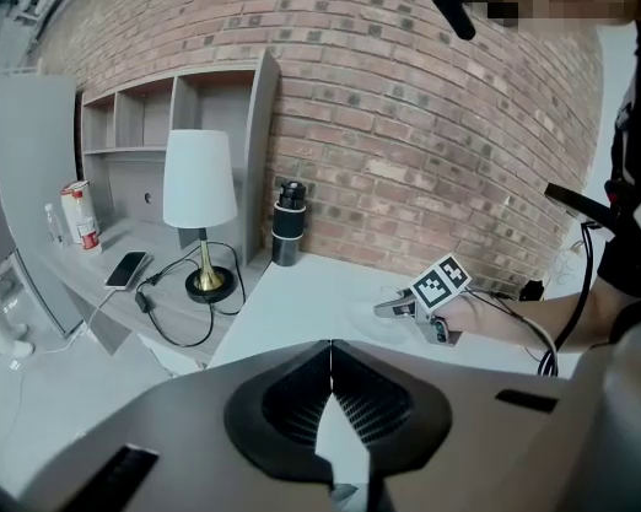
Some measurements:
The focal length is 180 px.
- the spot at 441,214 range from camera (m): 0.55
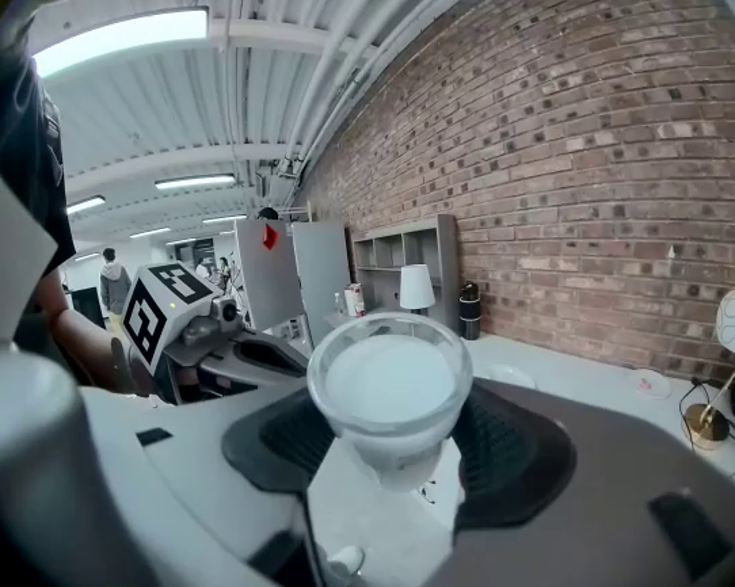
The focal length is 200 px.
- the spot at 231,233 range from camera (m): 4.61
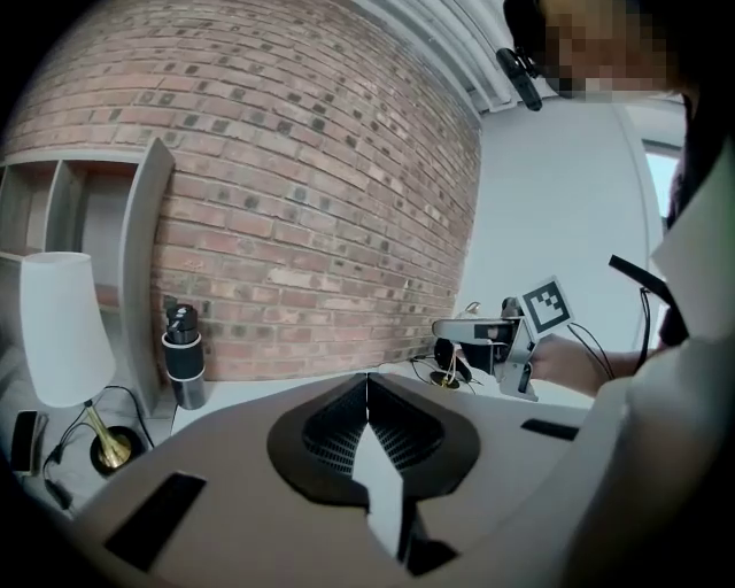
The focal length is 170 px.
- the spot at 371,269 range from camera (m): 0.63
